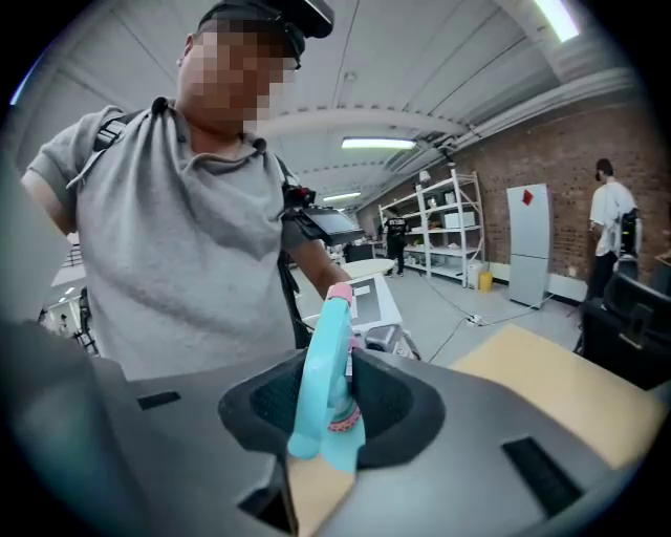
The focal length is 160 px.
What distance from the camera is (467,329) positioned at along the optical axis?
1.448m

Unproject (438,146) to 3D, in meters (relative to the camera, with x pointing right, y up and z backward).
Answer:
(1.957, 2.336, -2.193)

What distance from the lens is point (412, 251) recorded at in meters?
3.993

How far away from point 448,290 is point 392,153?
2.977 meters

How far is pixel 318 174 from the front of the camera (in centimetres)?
366.0

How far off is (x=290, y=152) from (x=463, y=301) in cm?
377.9

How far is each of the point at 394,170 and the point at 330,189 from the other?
2103 mm

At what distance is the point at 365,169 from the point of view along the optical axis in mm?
3745

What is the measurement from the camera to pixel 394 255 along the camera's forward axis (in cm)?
362.8

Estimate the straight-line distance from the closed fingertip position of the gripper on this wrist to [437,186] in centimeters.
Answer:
339.5

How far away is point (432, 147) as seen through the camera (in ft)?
7.559

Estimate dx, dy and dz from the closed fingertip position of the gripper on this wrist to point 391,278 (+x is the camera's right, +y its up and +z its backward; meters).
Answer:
(1.406, -0.104, -3.603)

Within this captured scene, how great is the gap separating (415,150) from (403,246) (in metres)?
2.103

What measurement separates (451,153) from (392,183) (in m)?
2.426

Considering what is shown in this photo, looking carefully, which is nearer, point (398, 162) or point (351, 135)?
point (351, 135)

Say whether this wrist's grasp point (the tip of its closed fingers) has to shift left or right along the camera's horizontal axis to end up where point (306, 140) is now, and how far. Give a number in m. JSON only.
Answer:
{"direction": "left", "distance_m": 0.430}

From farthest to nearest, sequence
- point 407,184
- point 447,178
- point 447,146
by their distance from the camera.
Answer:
point 407,184 > point 447,178 > point 447,146

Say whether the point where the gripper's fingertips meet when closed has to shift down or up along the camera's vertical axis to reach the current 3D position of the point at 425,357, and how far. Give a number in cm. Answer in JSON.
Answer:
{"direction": "down", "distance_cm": 77.6}

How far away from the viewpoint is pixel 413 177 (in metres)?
3.744

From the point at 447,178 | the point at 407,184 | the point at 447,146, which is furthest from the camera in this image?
the point at 407,184

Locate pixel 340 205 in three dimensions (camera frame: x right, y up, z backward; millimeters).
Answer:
(245, 2395, -5464)

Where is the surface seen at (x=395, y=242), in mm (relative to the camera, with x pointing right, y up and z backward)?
(1430, 668, -3493)

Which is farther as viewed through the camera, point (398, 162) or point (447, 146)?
point (398, 162)

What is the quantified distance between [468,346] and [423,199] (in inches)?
113.47

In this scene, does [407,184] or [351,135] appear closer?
[351,135]

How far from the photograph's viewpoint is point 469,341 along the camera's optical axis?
128.7 cm

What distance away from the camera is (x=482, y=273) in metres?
2.062
